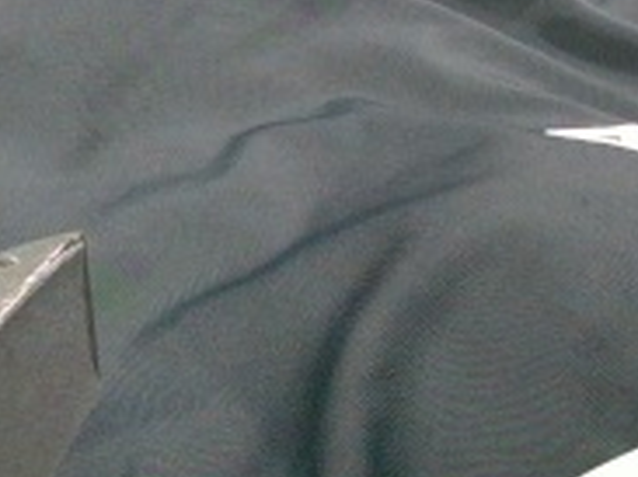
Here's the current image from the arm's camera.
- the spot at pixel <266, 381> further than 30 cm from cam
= Nope.
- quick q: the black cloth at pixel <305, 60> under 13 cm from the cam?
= Nope.
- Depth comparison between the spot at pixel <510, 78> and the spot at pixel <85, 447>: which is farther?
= spot at pixel <510, 78>
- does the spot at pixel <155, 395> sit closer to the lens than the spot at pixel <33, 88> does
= Yep.
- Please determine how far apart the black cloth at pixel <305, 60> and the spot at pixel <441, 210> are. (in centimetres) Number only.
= 7.5
